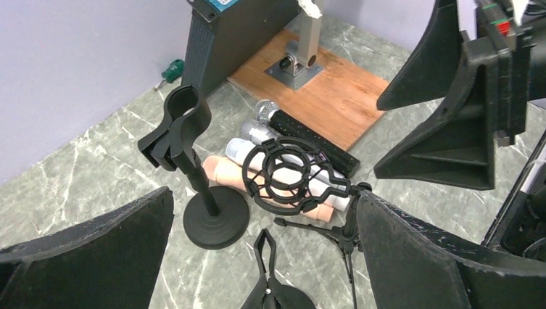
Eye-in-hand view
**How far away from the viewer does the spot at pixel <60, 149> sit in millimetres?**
approximately 636 mm

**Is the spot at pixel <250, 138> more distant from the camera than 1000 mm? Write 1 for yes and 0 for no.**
0

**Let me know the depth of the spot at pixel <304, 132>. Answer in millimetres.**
approximately 576 mm

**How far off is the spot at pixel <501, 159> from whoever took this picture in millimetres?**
approximately 558 mm

